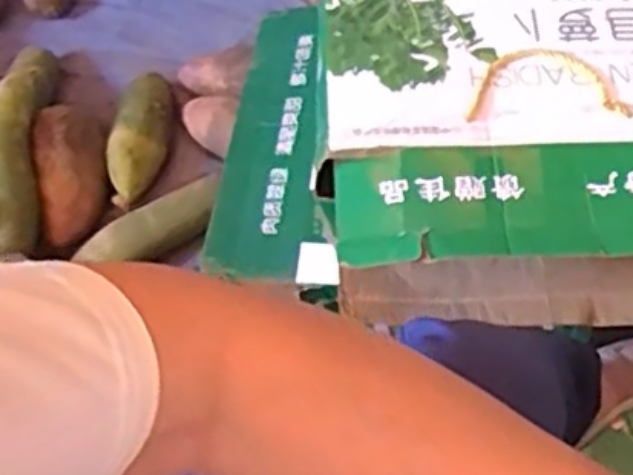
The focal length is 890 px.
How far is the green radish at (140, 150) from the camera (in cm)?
102.5
